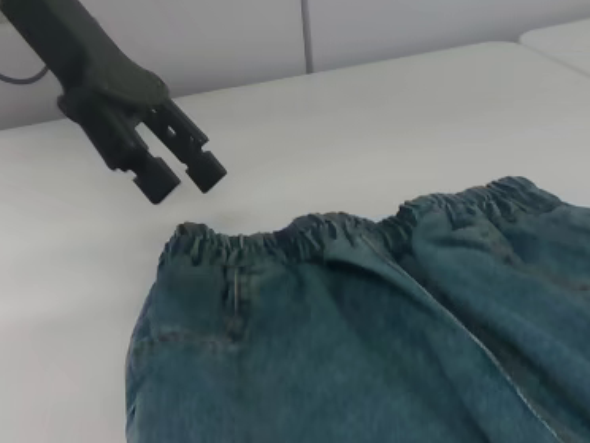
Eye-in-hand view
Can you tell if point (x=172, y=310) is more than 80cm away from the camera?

no

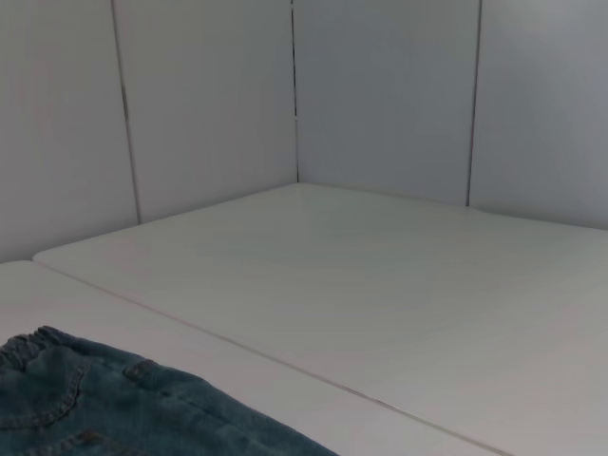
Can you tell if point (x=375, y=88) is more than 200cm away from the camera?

no

